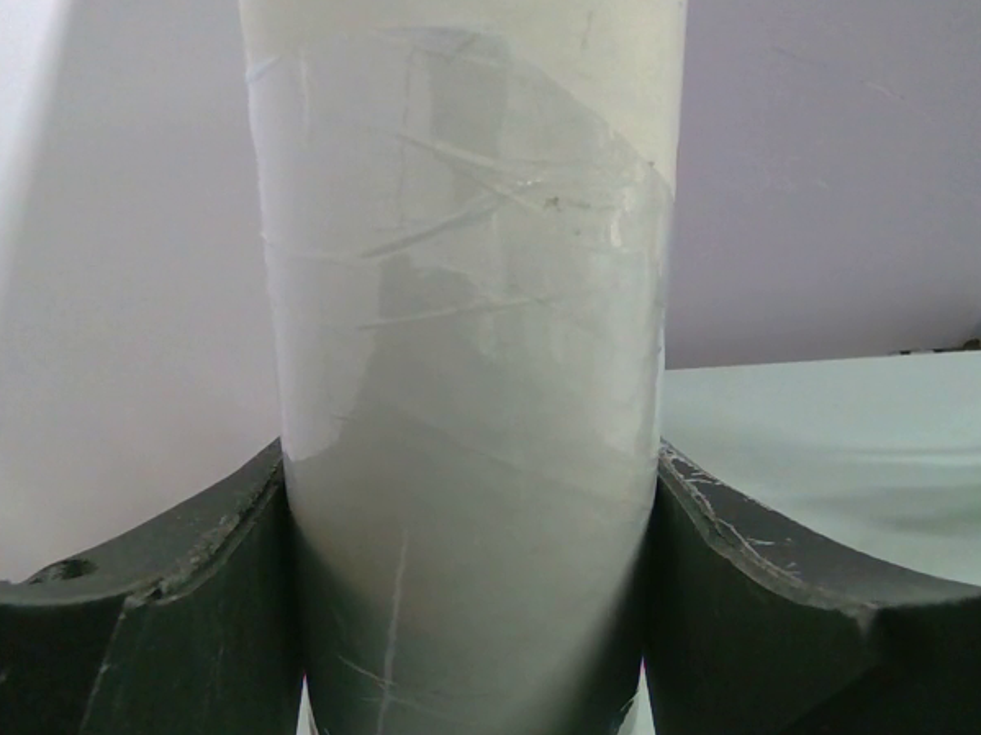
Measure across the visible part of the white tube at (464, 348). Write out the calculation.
Real size ≈ 5.2 cm
Opposite edges: (279, 348), (660, 348)
Size in the image = 660 - 279 = 381 px
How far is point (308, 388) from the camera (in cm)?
9.2
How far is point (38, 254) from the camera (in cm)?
66.5
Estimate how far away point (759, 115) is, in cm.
71.9
